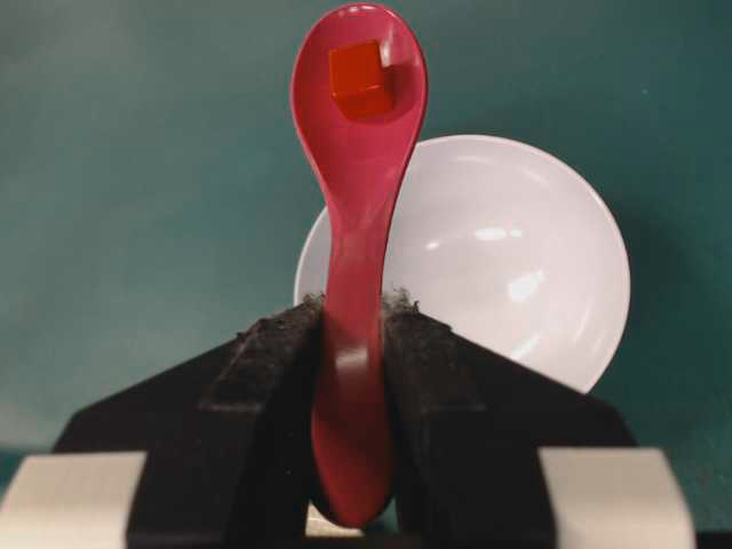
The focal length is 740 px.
What's the depth of the spot at [638, 152] in this frame?
Options: 0.414 meters | 0.892 meters
0.414 meters
From where this photo was taken, how far away is the spot at [514, 88]?
Options: 0.453 meters | 0.777 meters
0.453 meters
Taking 0.3 meters as the threshold, is the spot at [423, 208] beyond it from the camera?
Options: Yes | No
Yes
Between the spot at [515, 114] and the spot at [681, 376], which is at greater depth?
Options: the spot at [515, 114] | the spot at [681, 376]
the spot at [515, 114]
how much further is the spot at [121, 245] than the spot at [663, 244] from the cam
Options: 0.054 meters | 0.098 meters | 0.029 meters
0.098 meters
